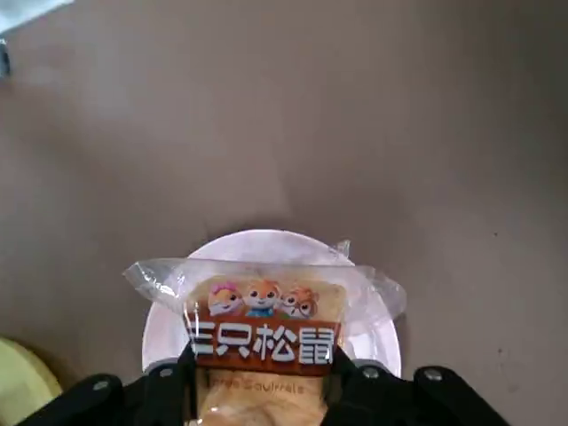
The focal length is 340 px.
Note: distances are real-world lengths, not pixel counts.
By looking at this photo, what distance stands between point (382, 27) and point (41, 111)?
0.972ft

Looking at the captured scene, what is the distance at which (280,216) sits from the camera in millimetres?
265

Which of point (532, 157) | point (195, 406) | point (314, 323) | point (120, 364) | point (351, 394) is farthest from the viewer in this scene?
point (120, 364)

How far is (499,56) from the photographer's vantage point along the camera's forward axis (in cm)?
24.8

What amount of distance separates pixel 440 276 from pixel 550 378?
0.098 m

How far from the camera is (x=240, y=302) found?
0.140 meters

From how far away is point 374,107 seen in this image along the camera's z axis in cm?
25.9

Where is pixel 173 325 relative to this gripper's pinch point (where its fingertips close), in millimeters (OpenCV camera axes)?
(-78, 31, 109)

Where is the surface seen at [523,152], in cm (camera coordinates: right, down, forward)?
(17.0, -4.5, 24.3)

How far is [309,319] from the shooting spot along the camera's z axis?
0.136 metres

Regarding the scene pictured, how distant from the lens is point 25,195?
298mm

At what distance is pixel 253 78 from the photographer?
0.898 ft

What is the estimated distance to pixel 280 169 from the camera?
0.267 meters

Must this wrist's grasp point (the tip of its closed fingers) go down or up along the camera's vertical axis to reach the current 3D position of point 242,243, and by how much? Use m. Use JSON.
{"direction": "up", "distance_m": 0.033}

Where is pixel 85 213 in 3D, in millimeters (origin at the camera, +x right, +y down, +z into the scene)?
(-169, -1, 289)

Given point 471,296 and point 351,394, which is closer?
point 351,394

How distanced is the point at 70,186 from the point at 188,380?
0.816 ft

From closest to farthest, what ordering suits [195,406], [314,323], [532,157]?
[195,406] < [314,323] < [532,157]

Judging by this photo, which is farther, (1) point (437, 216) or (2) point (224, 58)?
(2) point (224, 58)

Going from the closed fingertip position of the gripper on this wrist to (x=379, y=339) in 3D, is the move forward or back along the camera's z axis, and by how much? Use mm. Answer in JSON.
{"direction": "forward", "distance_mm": 86}

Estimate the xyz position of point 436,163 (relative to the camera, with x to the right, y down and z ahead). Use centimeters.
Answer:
(11.1, -3.7, 25.1)

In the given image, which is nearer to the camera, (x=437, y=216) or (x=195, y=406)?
(x=195, y=406)

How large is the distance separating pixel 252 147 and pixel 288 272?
0.334 ft

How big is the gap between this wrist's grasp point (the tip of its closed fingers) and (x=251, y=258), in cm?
10.4

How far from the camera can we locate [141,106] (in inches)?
11.28

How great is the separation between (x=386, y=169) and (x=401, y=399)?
0.186 m

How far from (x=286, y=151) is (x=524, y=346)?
22.0cm
